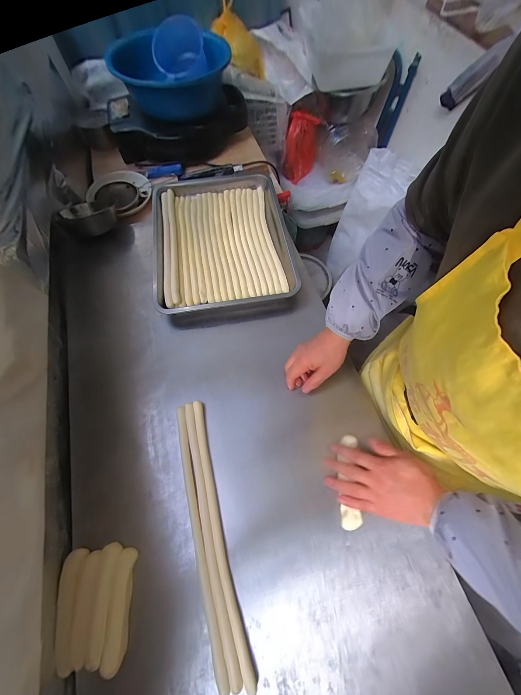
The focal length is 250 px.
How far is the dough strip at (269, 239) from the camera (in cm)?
68.9
